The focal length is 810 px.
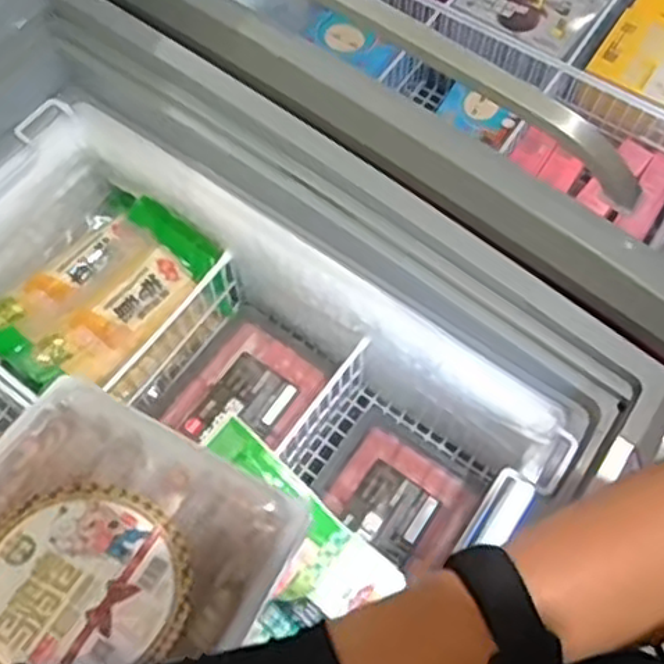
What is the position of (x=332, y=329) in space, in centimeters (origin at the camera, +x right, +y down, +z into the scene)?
(0.1, -0.5, 95.6)

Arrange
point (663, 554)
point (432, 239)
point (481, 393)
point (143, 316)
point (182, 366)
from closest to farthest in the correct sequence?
point (663, 554) → point (432, 239) → point (481, 393) → point (143, 316) → point (182, 366)

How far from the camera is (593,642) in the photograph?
38.6cm

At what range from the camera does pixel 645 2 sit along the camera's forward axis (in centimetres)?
110.6

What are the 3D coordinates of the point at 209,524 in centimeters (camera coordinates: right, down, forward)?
(-6.7, 10.3, 46.5)

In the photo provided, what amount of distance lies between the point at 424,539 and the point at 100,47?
64.0 cm

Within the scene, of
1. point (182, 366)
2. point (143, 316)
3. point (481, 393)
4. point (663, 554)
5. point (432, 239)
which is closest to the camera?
point (663, 554)

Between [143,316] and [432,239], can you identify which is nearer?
[432,239]

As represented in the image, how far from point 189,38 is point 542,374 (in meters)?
0.51

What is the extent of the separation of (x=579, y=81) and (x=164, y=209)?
1.892 feet

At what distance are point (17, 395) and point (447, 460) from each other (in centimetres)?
48.4

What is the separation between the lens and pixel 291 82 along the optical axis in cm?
81.3

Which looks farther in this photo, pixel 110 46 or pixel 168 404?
pixel 168 404

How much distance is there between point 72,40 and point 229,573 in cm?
64.0

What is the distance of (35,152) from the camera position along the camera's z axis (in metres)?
0.90

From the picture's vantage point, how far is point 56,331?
0.92m

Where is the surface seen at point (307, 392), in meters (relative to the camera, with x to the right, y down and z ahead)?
(-0.029, 0.069, 1.000)

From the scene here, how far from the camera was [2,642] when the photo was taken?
402 millimetres

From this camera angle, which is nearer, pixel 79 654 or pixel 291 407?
pixel 79 654

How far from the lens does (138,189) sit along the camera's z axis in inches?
38.59

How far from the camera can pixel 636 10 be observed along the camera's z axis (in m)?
1.09

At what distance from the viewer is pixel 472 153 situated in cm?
76.1

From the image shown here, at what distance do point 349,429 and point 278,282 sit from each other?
0.22 m
